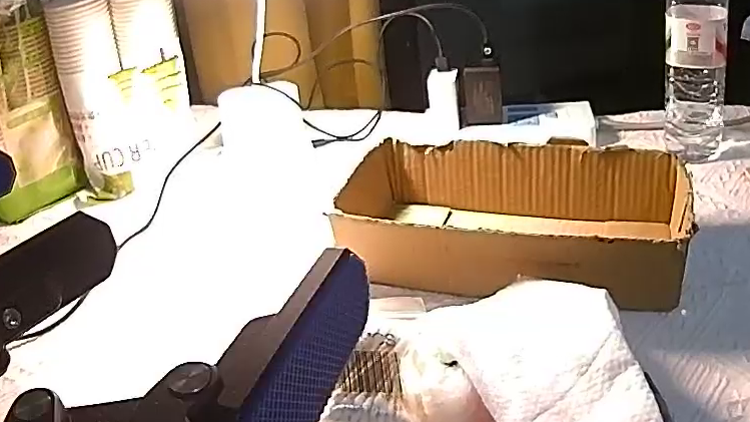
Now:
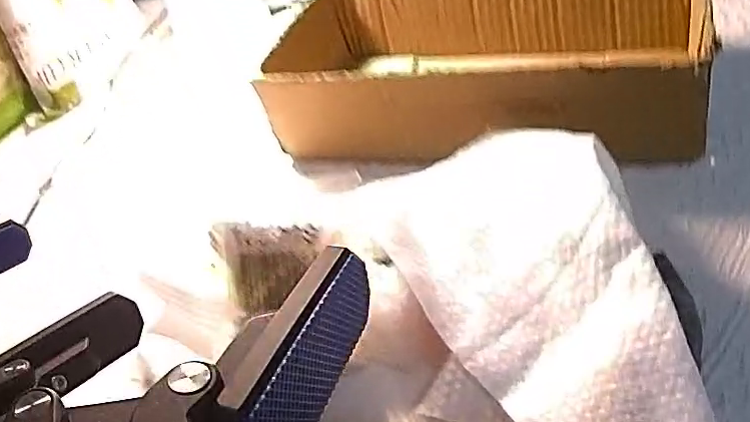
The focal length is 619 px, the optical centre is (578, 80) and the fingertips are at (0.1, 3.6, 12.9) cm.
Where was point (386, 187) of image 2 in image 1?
[446, 313]
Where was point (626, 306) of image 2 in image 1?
[623, 403]
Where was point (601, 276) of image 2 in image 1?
[606, 383]
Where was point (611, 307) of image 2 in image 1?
[612, 403]
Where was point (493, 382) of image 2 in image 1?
out of view
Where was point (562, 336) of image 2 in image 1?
[577, 421]
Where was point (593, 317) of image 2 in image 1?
[599, 410]
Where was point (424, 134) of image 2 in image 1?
[471, 276]
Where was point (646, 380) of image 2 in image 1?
out of view
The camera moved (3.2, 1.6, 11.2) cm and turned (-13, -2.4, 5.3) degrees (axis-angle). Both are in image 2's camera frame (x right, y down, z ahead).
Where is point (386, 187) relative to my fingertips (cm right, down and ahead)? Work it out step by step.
Match in image 1: (446, 313)
Lens distortion: significant, but it mostly cancels in the depth
With the camera's turn undone = (446, 313) rotated by (13, 2.4, -5.3) degrees = (494, 171)
Shift in x = 494 - 386 = 108 px
Pixels from centre = 494 - 578 = -84 px
Depth = (focal length × move right - pixels from centre × move ahead) / shift = (619 × 3.2 - (-84) × 11.2) / 108 = (1980.8 - (-940.8)) / 108 = 2921.6 / 108 = 27.1 cm
Right of the camera ≈ -8.8 cm
Down from the camera ≈ 4.9 cm
Offset = (right, down, depth) - fingertips = (-8.8, 4.9, 27.1) - (0.1, 3.6, 12.9) = (-8.9, 1.3, 14.2) cm
Between the fingers? no
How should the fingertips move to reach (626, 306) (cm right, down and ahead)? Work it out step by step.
Match in image 1: (623, 403)
Lens distortion: too large to triangulate
Depth ≈ 20.5 cm
Right of the camera ≈ 1.7 cm
Down from the camera ≈ 7.8 cm
Offset = (right, down, depth) - fingertips = (1.7, 7.8, 20.5) - (0.1, 3.6, 12.9) = (1.6, 4.2, 7.6) cm
Between the fingers? no
